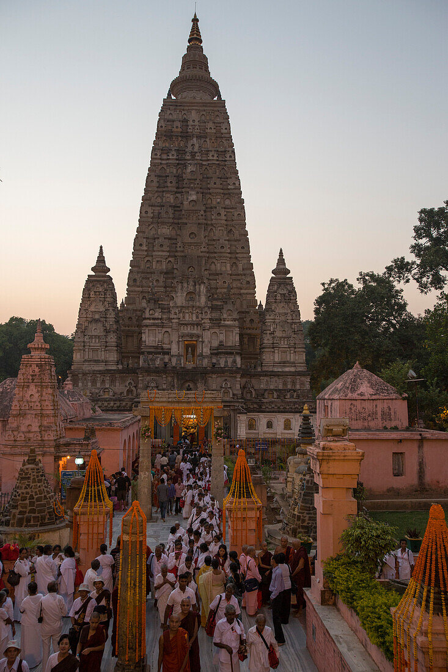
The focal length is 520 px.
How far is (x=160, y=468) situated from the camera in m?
23.7

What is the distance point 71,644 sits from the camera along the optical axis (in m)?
7.54

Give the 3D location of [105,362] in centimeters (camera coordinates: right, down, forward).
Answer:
(-994, 223, 4381)

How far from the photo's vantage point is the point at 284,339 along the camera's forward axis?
44.7 metres

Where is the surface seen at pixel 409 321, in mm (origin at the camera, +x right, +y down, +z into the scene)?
(15104, -1217, 42500)

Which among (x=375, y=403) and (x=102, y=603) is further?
(x=375, y=403)

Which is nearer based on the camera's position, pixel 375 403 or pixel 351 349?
pixel 375 403

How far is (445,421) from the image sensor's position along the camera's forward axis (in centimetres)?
2600

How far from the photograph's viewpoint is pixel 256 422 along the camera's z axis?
4075 cm

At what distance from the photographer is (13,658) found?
6.40 metres

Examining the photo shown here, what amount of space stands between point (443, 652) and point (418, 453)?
15.9 m

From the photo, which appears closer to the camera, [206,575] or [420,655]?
[420,655]

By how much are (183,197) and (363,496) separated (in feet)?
126

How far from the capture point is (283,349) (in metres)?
44.6

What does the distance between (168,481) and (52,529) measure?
26.1 feet

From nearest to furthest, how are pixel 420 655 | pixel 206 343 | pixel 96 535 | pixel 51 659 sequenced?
pixel 420 655 → pixel 51 659 → pixel 96 535 → pixel 206 343

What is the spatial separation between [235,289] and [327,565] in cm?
4006

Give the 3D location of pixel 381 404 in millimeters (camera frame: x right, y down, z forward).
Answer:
(6450, 2798, 21469)

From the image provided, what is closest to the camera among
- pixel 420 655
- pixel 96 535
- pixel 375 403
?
pixel 420 655

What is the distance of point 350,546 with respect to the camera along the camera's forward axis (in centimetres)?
788

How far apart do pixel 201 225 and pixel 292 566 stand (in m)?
40.9

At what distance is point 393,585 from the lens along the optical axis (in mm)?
7746

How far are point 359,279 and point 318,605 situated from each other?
38291mm
